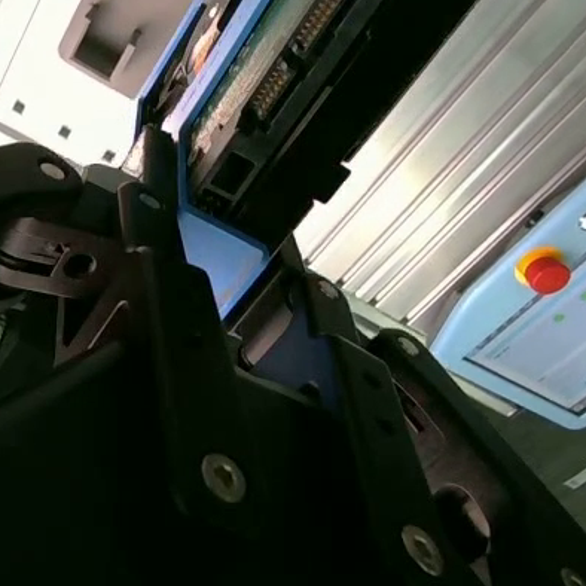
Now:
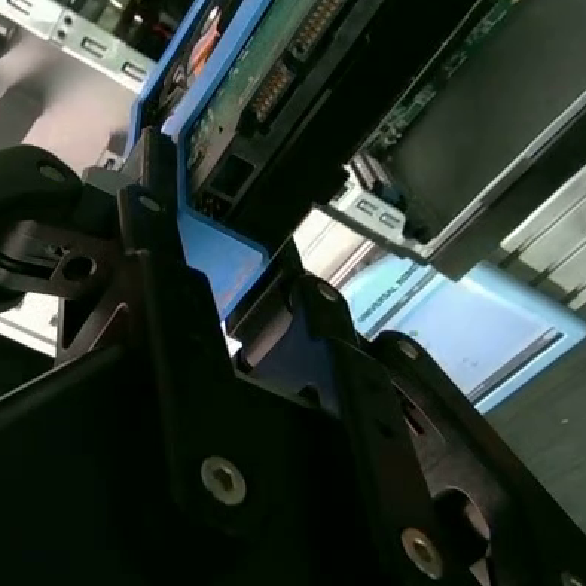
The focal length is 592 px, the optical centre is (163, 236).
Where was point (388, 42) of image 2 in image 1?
moved
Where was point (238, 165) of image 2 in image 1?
moved
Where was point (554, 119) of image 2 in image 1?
out of view
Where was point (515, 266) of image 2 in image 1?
out of view
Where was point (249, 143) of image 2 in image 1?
moved
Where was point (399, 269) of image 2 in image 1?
out of view
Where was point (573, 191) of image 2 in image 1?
out of view
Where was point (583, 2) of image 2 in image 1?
out of view
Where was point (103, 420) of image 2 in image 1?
on the gripper
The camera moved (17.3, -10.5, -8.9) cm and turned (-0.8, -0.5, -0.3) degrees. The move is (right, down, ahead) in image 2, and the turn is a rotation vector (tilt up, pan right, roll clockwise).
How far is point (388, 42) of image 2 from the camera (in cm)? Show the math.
Same point in image 1: it moved, so can't triangulate
Depth ≈ 12.1 cm
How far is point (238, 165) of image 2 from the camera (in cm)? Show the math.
Same point in image 1: it moved, so can't triangulate
Depth ≈ 13.8 cm
